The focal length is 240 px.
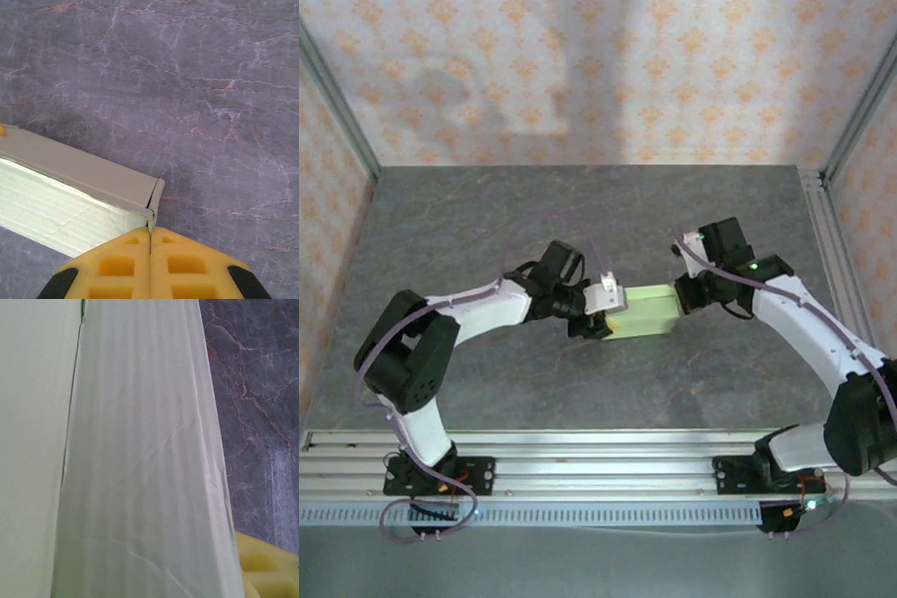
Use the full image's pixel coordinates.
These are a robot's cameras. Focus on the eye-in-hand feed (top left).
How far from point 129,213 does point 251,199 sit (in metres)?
0.149

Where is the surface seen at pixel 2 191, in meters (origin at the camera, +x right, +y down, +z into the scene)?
(-0.078, 0.022, 0.128)

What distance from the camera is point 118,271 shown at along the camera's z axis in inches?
2.89

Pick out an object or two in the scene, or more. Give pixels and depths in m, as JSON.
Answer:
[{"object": "paper box", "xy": [72, 180], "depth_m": 0.126}]

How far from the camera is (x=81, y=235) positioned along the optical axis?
4.76 inches

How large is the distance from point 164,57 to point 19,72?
0.504 feet

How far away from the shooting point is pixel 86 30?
0.824 ft

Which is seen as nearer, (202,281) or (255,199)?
(202,281)

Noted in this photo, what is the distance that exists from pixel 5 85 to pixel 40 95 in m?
0.042

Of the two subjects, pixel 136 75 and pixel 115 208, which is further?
pixel 136 75

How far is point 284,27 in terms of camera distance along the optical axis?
229 mm

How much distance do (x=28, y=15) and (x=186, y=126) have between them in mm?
209

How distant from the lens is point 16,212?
12.9 cm

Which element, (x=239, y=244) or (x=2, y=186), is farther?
(x=239, y=244)

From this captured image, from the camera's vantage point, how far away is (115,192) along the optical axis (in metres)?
0.133

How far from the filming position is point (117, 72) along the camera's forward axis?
0.243m

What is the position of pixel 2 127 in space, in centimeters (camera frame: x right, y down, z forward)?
(-10.6, -1.6, 17.4)

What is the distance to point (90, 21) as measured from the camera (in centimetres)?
25.2
